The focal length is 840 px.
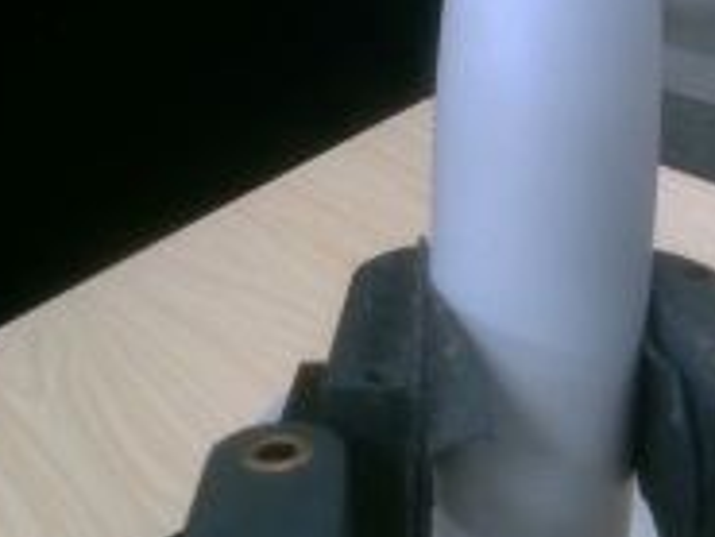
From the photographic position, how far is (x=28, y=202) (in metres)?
0.610

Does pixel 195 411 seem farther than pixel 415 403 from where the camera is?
Yes

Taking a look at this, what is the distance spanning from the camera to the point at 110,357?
46.8cm

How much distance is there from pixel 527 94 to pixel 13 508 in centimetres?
37.7

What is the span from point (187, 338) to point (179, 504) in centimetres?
11.2

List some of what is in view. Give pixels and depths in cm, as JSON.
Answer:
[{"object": "handle", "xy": [543, 183], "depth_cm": 8.5}]

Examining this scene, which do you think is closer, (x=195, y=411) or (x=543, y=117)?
(x=543, y=117)

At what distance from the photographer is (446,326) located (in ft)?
0.298

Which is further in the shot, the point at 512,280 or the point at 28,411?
the point at 28,411

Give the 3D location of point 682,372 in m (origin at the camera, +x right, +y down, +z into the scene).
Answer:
(0.032, 0.010, 0.081)

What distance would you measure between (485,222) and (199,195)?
61.9 centimetres

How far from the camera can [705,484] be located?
74 mm

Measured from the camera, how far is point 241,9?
0.659 m

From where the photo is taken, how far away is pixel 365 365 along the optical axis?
0.251 ft

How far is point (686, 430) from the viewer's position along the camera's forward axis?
77 millimetres

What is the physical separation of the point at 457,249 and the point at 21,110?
561 mm

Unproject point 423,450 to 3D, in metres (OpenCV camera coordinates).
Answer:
(0.006, 0.017, 0.077)

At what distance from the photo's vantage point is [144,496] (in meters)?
0.381
